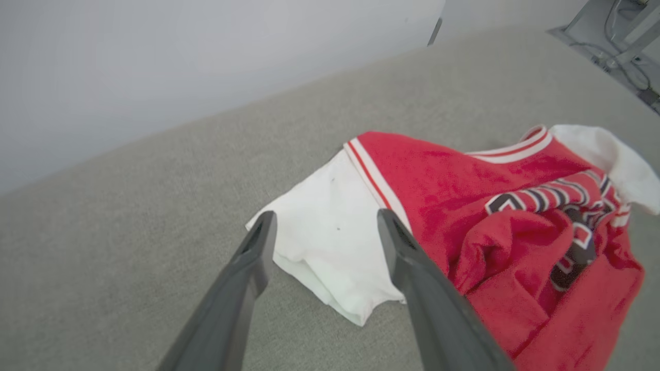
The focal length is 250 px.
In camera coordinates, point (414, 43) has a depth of 553 mm.
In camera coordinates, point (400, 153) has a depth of 276 mm.
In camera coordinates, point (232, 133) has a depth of 296 mm.
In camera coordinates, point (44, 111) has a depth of 320 mm.
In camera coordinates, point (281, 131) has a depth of 300 mm.
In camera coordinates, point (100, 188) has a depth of 255 mm.
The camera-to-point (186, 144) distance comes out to 287 mm.
